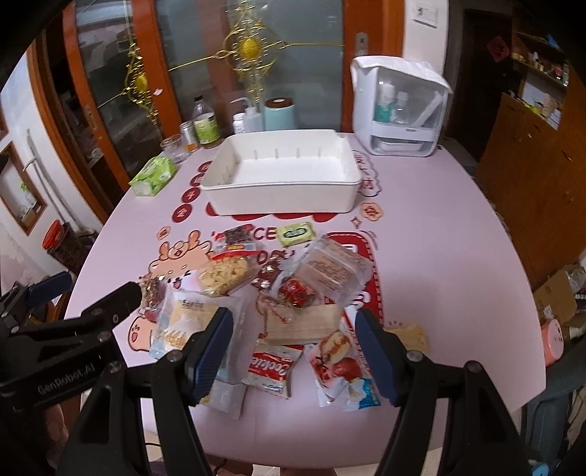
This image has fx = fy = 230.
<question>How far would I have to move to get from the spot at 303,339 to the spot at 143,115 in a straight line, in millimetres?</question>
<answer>Approx. 1018 millimetres</answer>
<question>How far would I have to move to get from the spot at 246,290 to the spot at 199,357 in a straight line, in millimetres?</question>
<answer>Approx. 291 millimetres</answer>
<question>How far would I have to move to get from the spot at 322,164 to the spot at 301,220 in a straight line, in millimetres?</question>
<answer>Approx. 219 millimetres</answer>
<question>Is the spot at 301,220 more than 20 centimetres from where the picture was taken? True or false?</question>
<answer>True</answer>
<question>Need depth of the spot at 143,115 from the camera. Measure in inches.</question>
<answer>Approx. 25.7 inches</answer>
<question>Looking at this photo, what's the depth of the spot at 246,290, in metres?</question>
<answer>Approx. 0.363 metres</answer>
